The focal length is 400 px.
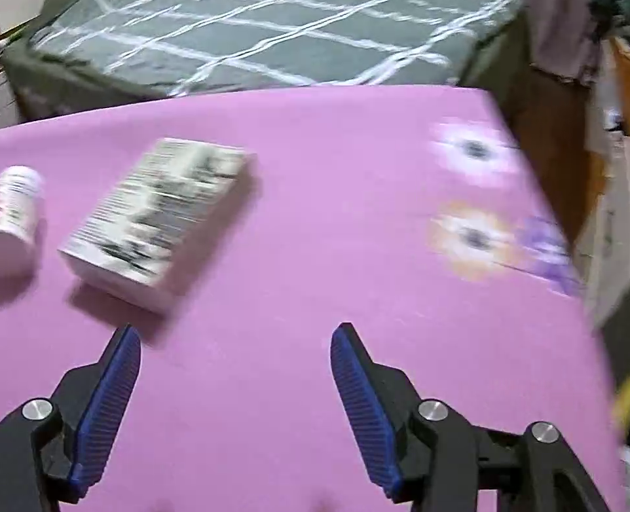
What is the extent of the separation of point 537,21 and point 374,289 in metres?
2.78

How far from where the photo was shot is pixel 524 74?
1.73m

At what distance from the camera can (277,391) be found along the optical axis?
0.18 metres

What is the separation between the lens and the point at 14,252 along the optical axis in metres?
0.21

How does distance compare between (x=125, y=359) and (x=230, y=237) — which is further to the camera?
(x=230, y=237)

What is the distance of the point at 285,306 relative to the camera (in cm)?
21.6

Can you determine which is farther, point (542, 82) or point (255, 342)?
point (542, 82)

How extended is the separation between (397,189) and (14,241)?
0.844 feet

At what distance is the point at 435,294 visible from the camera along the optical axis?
0.22m

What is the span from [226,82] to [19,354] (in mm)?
697

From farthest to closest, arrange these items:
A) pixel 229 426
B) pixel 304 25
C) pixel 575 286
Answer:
pixel 304 25 → pixel 575 286 → pixel 229 426

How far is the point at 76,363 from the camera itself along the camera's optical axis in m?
0.19

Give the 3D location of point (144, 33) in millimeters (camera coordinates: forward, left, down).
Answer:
(1067, 522, -723)

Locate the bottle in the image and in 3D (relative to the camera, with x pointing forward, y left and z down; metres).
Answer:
[9,223], at (0.203, 0.194, -0.019)

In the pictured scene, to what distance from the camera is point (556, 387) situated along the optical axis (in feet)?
0.60

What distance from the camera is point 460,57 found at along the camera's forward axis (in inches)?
34.01

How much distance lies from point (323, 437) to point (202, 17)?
1.36 metres

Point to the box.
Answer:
(160, 217)

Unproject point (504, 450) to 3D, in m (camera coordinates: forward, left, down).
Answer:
(0.074, -0.043, 0.042)
